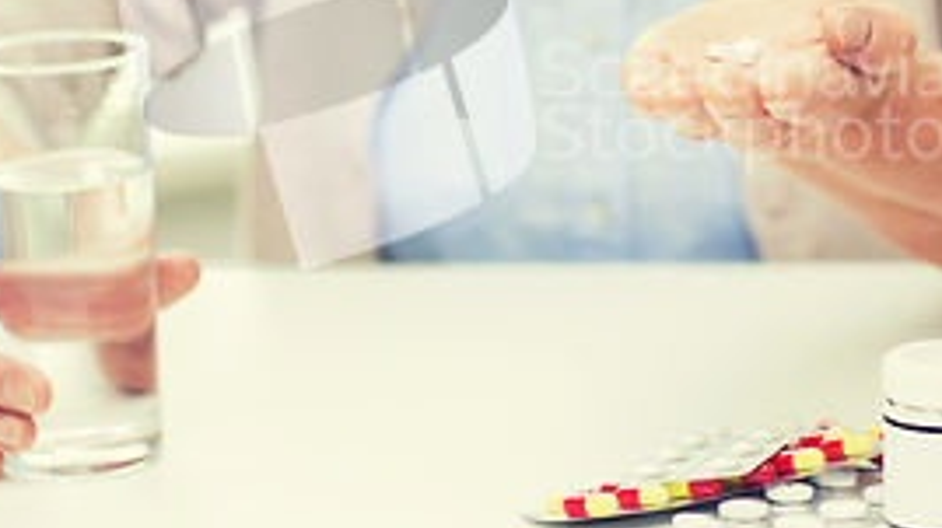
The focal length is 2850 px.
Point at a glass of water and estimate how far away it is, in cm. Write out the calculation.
Pixel: (71, 239)
Endpoints: (50, 33), (96, 473)
Apparent span = sqrt((96 - 50)**2 + (473 - 33)**2) = 442 px
Physical span ~ 14.4 cm
Distance from the camera = focal length * physical span / apparent span = 2850 * 14.4 / 442 = 92.9 cm
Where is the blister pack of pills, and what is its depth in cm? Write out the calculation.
Pixel: (709, 470)
Endpoints: (527, 515), (873, 435)
Apparent span = sqrt((873 - 527)**2 + (515 - 435)**2) = 355 px
Physical span ~ 11.2 cm
Distance from the camera = focal length * physical span / apparent span = 2850 * 11.2 / 355 = 89.9 cm
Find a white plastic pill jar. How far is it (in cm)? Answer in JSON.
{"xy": [933, 435], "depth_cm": 85.8}
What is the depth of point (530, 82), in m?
1.305
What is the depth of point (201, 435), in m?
0.974
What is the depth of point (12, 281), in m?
0.917
